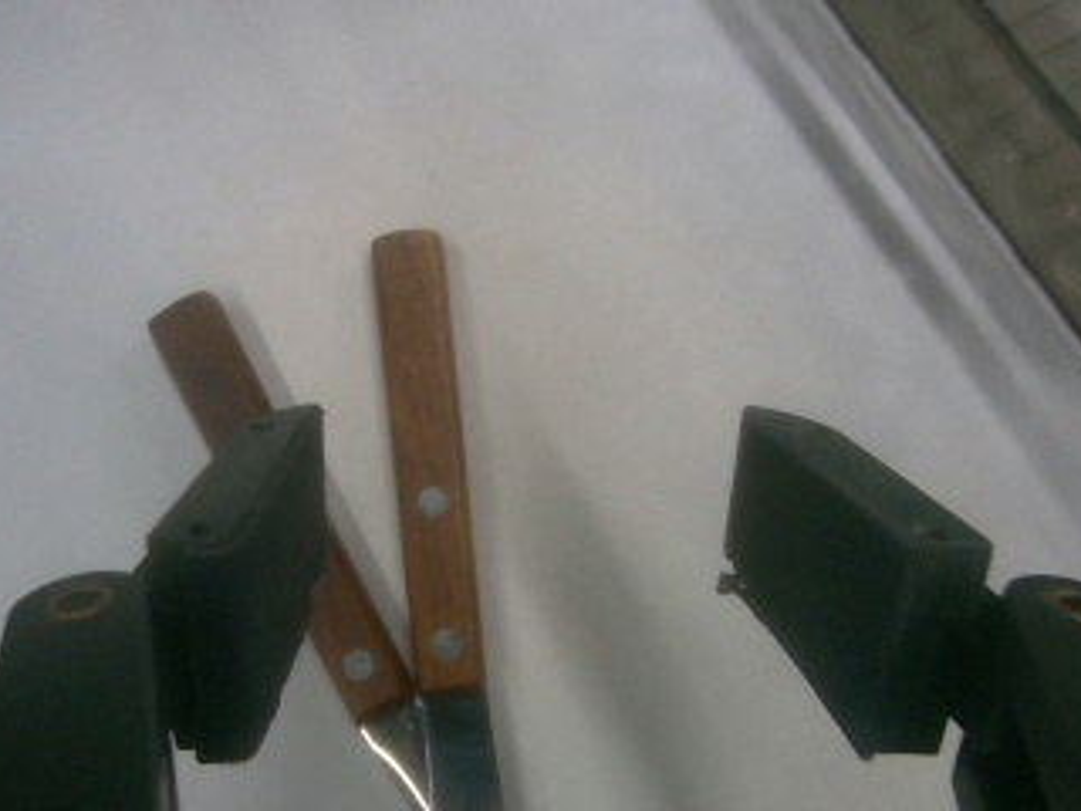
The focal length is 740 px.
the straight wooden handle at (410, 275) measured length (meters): 0.10
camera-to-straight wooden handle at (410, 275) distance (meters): 0.16
